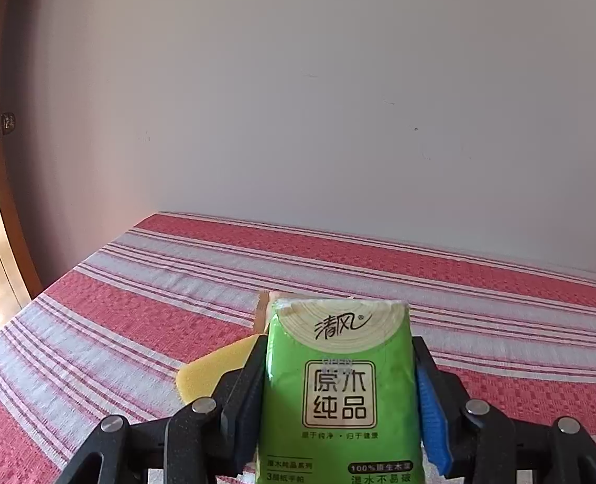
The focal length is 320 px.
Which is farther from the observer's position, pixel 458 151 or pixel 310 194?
pixel 310 194

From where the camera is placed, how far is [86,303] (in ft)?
0.860

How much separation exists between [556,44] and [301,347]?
39.2 centimetres

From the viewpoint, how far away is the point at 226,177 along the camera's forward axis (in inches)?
16.32

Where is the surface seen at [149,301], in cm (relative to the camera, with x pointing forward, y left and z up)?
(26.8, 13.7, -5.2)

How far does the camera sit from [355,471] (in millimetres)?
72

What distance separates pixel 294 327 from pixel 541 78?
36.0cm

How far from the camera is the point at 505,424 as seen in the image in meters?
0.059

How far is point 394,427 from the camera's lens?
3.07 inches

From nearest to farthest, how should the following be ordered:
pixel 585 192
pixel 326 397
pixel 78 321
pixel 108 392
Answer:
1. pixel 326 397
2. pixel 108 392
3. pixel 78 321
4. pixel 585 192

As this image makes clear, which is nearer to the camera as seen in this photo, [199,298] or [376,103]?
[199,298]

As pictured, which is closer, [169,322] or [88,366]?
[88,366]

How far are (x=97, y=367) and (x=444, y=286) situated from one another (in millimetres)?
313

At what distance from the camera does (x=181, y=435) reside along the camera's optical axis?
64 millimetres

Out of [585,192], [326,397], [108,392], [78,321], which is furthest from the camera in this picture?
[585,192]

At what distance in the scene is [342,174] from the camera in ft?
1.204

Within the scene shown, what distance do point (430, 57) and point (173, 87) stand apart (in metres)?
0.322

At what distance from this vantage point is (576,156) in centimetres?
25.9

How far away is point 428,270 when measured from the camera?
1.029 ft

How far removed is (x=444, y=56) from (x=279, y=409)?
1.133 feet

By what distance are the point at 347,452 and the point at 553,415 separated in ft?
0.584

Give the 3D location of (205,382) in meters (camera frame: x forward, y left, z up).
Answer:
(0.156, 0.051, -0.074)

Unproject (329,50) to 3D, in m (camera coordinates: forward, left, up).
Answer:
(0.307, -0.028, 0.211)
